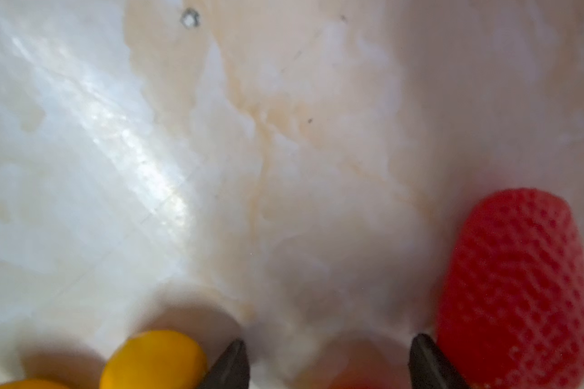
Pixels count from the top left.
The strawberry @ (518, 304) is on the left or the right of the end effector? Right
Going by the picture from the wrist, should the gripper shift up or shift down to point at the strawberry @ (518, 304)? Up
